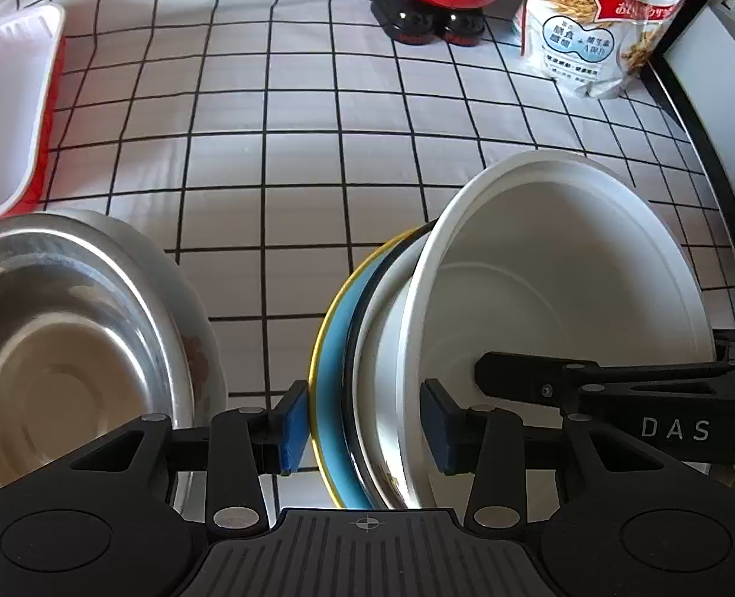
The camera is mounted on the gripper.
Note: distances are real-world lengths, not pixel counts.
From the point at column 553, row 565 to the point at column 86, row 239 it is 7.5 inches.
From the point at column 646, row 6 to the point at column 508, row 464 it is 14.5 inches.
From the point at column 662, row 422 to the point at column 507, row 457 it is 2.4 inches.
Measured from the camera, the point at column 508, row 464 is 3.0 inches away.
